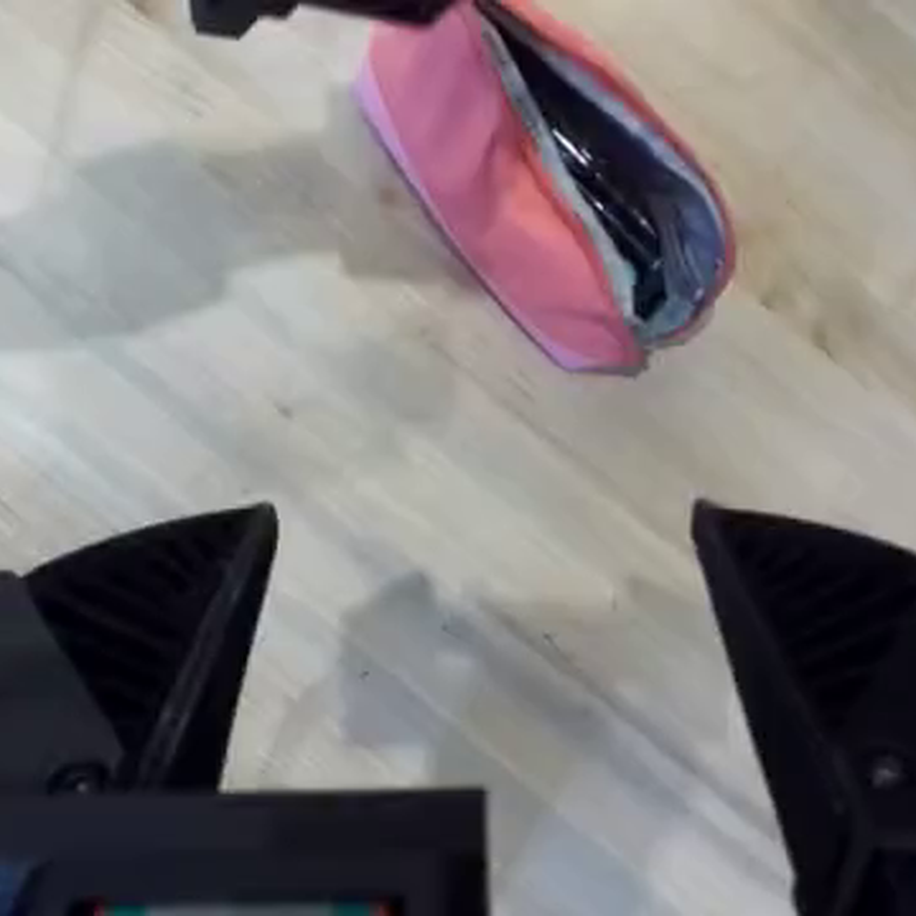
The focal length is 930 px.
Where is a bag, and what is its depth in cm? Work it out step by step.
Location: (571, 194)
Edge pixels: (457, 242), (639, 95)
Apparent span = √((639 - 457)² + (242 - 95)²) = 234 px
True span ≈ 11.3 cm
Depth = focal length × true span / apparent span = 930 × 11.3 / 234 = 44.9 cm
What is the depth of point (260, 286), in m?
0.502
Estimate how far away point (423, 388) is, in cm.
50.1
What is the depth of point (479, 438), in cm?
49.9
